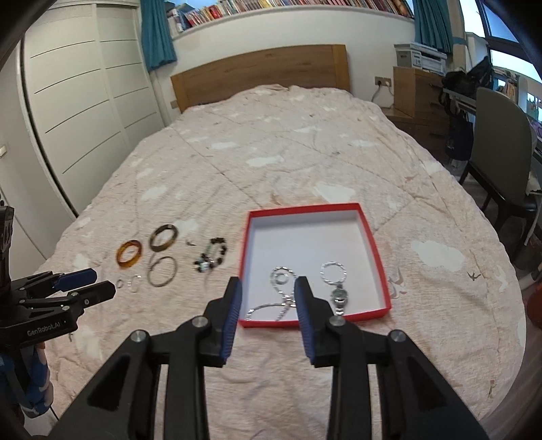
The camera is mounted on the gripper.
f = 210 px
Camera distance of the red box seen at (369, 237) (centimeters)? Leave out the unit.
30.8
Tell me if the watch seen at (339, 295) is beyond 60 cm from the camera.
No
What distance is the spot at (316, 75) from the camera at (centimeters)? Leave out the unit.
134.3
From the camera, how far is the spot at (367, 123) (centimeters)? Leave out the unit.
76.7
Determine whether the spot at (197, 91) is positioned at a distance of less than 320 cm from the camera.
Yes
